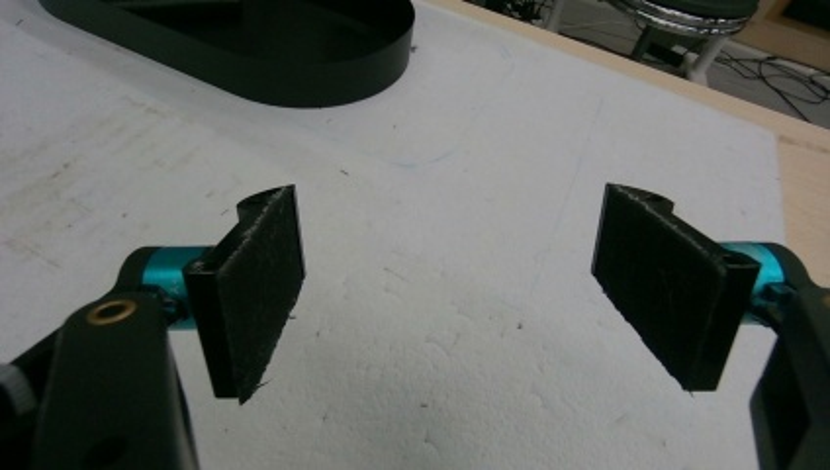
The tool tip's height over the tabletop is 75 millimeters.
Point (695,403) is 0 millimeters above the tabletop.
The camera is 165 millimeters above the tabletop.
